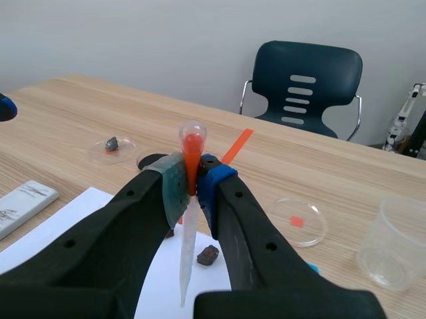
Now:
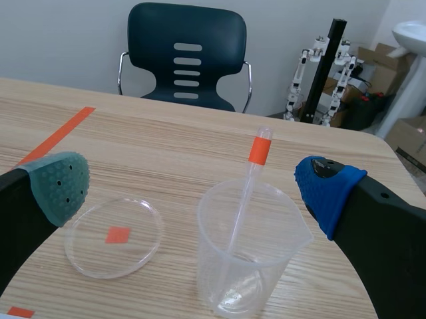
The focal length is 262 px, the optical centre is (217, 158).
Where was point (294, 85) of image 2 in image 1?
[399, 118]
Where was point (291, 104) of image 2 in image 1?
[392, 136]
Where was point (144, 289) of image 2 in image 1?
[321, 257]
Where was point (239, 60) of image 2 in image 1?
[351, 93]
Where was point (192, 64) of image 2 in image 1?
[303, 93]
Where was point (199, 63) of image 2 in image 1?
[310, 93]
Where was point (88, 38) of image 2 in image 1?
[220, 67]
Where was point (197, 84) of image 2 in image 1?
[304, 111]
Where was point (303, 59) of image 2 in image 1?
[414, 93]
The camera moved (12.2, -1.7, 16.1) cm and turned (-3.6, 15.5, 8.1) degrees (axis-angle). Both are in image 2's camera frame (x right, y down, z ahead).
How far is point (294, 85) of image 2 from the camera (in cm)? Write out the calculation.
In image 1: (399, 118)
Lens distortion: small
Corrected for the turn = (399, 118) rotated by (3.6, -15.5, -8.1) degrees = (303, 89)
Shift in x = 303 - 294 = 9 px, too small to triangulate
Estimated depth ~ 159.6 cm
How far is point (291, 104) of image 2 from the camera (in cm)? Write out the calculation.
In image 1: (392, 136)
Lens distortion: small
Corrected for the turn = (392, 136) rotated by (3.6, -15.5, -8.1) degrees = (299, 106)
Shift in x = 299 - 291 = 8 px, too small to triangulate
Estimated depth ~ 171.1 cm
